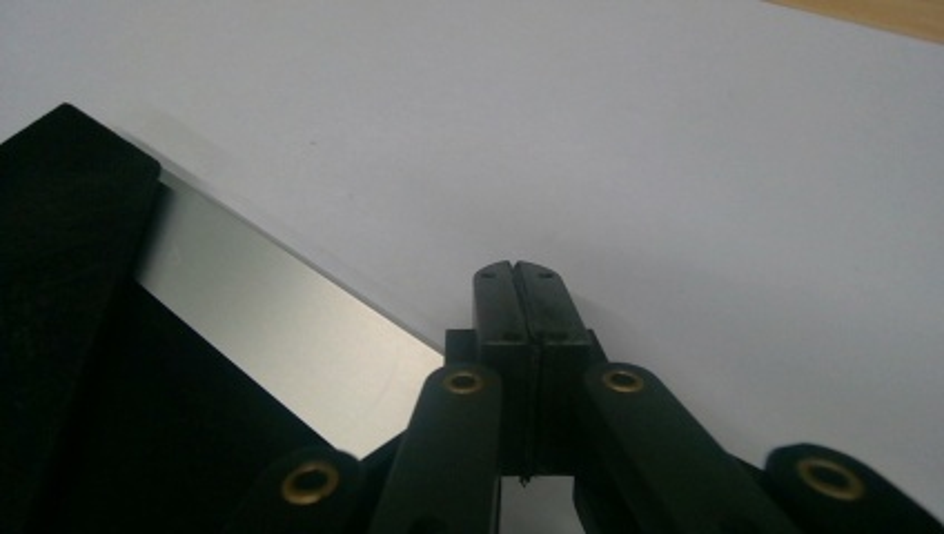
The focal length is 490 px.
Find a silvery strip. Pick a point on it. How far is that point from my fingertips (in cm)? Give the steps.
Where the fingertips would meet: pixel (509, 294), depth: about 11.2 cm
Silvery strip: pixel (290, 323), depth: about 12.4 cm
Forward = object depth - fingertip depth = 12.4 - 11.2 = 1.2 cm
Right of the fingertips: about -5.5 cm
Down from the fingertips: about 0.8 cm
Straight-line distance = sqrt(forward^2 + right^2 + down^2) = sqrt(1.2^2 + (-5.5)^2 + 0.8^2) = 5.7 cm
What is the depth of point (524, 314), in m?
0.08
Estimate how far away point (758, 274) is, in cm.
12.3
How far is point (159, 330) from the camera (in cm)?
12.4
